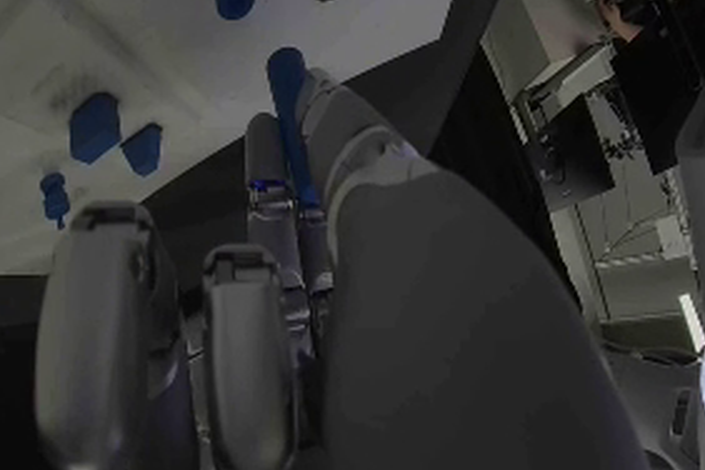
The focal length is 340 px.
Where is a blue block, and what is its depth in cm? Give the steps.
Location: (96, 126)
Edges: (95, 96), (95, 161)
Span in pixels = 161 − 96 = 65 px
True span ≈ 2.3 cm
Depth = focal length × true span / span in pixels = 340 × 2.3 / 65 = 12.0 cm
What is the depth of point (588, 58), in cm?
119.2
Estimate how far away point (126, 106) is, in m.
0.13
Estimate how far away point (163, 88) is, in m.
0.14
